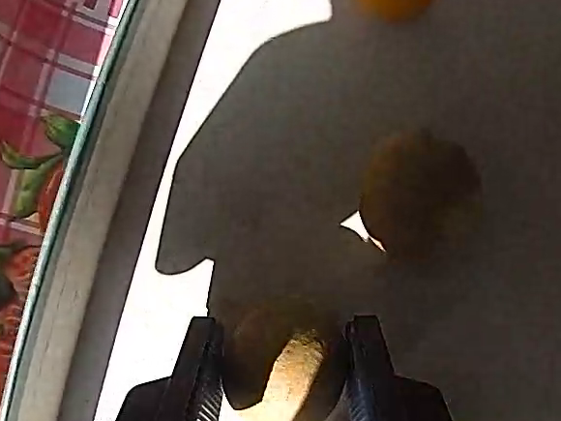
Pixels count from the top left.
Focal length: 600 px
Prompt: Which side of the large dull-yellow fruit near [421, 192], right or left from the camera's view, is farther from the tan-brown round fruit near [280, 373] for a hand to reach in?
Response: Right.

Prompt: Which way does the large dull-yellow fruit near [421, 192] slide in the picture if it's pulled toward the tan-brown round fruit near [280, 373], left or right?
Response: Left.

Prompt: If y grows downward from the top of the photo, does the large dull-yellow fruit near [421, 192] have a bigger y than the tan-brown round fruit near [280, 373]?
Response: No.

